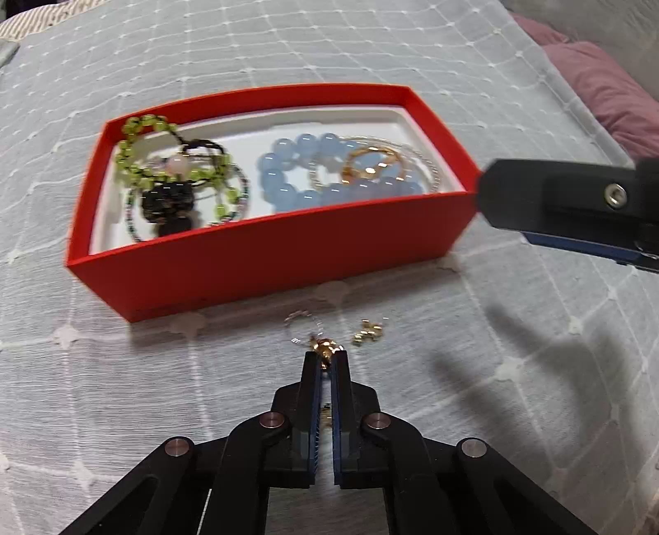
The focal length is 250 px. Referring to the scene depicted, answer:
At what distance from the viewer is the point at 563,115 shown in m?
0.326

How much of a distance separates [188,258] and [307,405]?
6.4cm

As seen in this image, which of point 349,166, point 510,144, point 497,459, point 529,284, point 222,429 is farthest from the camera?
point 510,144

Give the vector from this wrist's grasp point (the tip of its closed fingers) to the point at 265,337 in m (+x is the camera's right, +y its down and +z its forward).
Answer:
(-0.029, -0.007, 0.002)

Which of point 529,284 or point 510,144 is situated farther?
point 510,144

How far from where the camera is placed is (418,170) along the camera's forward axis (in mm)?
149

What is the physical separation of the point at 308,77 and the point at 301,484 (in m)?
0.342

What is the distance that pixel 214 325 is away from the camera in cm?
13.1

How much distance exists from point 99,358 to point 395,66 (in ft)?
1.431

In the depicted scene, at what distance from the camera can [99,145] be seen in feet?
0.349

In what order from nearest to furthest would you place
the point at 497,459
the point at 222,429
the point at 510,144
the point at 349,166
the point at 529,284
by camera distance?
the point at 497,459 → the point at 222,429 → the point at 349,166 → the point at 529,284 → the point at 510,144

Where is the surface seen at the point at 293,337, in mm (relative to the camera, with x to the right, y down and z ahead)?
(-16, 28, 134)

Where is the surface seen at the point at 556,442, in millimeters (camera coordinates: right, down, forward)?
(122, 90, 109)

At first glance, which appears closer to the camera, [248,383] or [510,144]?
[248,383]

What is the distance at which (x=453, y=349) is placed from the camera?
0.448 ft

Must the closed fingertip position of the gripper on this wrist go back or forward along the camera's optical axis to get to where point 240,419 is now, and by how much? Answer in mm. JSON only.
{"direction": "back", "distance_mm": 19}

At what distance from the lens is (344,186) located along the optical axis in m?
0.119

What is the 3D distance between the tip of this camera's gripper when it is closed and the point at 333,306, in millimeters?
24

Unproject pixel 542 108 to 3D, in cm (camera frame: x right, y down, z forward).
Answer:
(33.8, -26.6, 33.4)

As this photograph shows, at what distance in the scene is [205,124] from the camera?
0.136 meters

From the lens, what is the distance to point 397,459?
6.4cm

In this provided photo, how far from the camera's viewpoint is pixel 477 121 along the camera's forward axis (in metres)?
0.266

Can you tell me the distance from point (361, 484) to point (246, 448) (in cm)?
3.2

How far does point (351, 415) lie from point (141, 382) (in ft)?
0.316

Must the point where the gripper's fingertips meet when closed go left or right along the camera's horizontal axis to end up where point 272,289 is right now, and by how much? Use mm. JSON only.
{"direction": "left", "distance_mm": 27}

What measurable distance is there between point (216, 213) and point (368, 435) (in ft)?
0.332

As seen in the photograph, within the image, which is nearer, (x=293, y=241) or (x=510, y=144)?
(x=293, y=241)
